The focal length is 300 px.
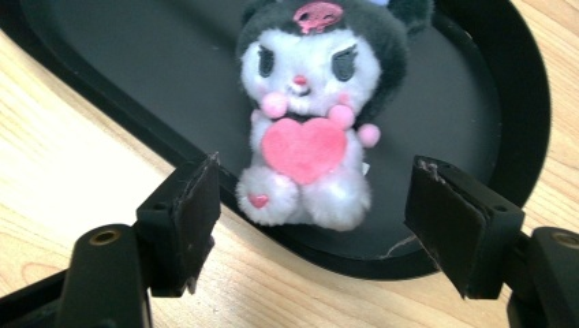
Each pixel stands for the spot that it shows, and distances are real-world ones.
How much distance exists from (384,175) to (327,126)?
0.07 metres

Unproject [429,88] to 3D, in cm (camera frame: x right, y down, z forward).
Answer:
(7.8, -4.2, 16.3)

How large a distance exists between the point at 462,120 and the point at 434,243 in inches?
4.09

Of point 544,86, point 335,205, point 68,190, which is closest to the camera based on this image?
point 335,205

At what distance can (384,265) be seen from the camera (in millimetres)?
147

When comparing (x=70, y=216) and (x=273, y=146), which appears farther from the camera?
(x=70, y=216)

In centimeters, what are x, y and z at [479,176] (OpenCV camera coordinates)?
(10.3, 0.7, 16.0)

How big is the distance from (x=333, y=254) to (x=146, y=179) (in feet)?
0.35

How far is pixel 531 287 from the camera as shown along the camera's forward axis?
0.200 ft

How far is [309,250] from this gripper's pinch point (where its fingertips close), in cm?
5.0

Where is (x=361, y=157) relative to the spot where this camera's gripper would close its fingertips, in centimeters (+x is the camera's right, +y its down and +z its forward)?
(2.0, -0.9, 0.7)

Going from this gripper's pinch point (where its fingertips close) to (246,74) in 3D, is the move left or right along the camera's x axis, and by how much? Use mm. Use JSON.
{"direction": "left", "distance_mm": 27}

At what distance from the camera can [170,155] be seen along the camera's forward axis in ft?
0.50

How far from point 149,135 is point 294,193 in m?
0.09

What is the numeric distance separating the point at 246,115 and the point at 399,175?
0.09 meters

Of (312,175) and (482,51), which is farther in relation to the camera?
(482,51)

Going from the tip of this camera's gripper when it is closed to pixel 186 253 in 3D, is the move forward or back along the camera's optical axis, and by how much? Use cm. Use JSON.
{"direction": "back", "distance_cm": 3.9}

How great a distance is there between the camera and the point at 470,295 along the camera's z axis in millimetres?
72

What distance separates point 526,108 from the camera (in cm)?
14.5

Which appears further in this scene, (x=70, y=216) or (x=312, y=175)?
(x=70, y=216)

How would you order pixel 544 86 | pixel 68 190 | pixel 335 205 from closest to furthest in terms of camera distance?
pixel 335 205
pixel 544 86
pixel 68 190

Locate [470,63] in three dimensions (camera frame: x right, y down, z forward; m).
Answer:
(0.100, -0.055, 0.163)

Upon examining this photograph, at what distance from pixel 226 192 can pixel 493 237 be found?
115mm

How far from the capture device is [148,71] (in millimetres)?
160

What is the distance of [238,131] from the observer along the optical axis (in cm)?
16.0

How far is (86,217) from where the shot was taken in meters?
0.15

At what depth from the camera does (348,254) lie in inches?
6.10
